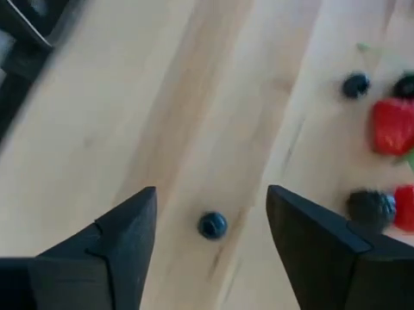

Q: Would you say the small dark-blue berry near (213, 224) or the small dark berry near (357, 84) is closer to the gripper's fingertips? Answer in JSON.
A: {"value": "small dark-blue berry"}
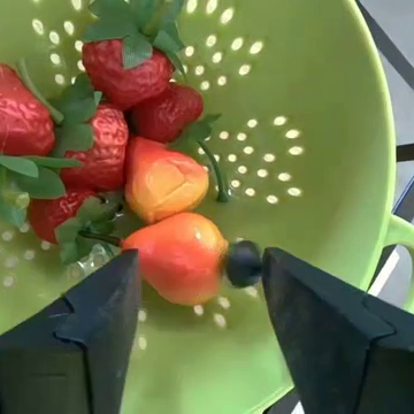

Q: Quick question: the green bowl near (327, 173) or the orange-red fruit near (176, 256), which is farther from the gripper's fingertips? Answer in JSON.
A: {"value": "green bowl"}
